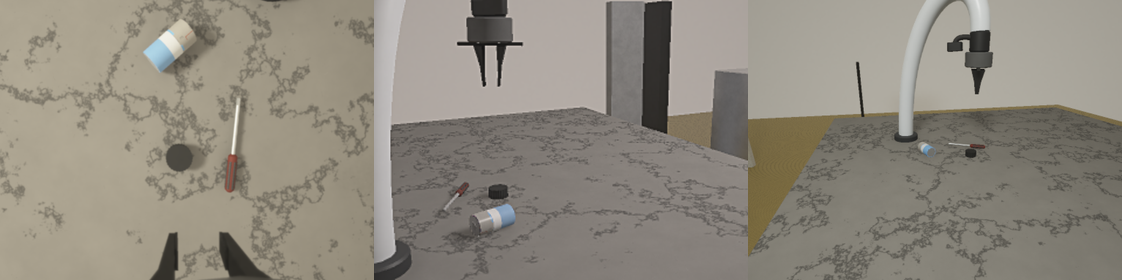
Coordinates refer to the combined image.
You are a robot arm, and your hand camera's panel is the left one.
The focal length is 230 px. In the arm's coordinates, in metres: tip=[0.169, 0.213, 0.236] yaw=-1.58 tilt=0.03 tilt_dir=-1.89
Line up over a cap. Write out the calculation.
Cap: pixel (179, 157)
Where the gripper would land: (180, 163)
Gap right in the picture ≈ -0.002 m
Gap up in the picture ≈ 0.008 m
Picture right, in the arm's axes = (cos(yaw), sin(yaw)) = (cos(-1.58), sin(-1.58)) = (-0.009, -1.000)
Picture up, in the arm's axes = (-sin(yaw), cos(yaw)) = (1.000, -0.009)
Move = gap right · picture right + gap up · picture up = -0.002 · (-0.009, -1.000) + 0.008 · (1.000, -0.009) = (0.008, 0.002) m
Target = tip + move = (0.169, 0.213) + (0.008, 0.002) = (0.177, 0.215) m
Distance to move = √(0.008² + 0.002²) = 0.008 m
Lined up to begin with (within 0.02 m)? 0.008 < 0.02, so yes
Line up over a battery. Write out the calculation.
Battery: pixel (170, 45)
Where the gripper would land: (180, 163)
Gap right in the picture ≈ -0.009 m
Gap up in the picture ≈ 0.147 m
Picture right, in the arm's axes = (cos(yaw), sin(yaw)) = (cos(-1.58), sin(-1.58)) = (-0.009, -1.000)
Picture up, in the arm's axes = (-sin(yaw), cos(yaw)) = (1.000, -0.009)
Move = gap right · picture right + gap up · picture up = -0.009 · (-0.009, -1.000) + 0.147 · (1.000, -0.009) = (0.147, 0.008) m
Target = tip + move = (0.169, 0.213) + (0.147, 0.008) = (0.316, 0.221) m
Distance to move = √(0.147² + 0.008²) = 0.147 m
Lined up to begin with (within 0.02 m)? 0.147 ≥ 0.02, so no
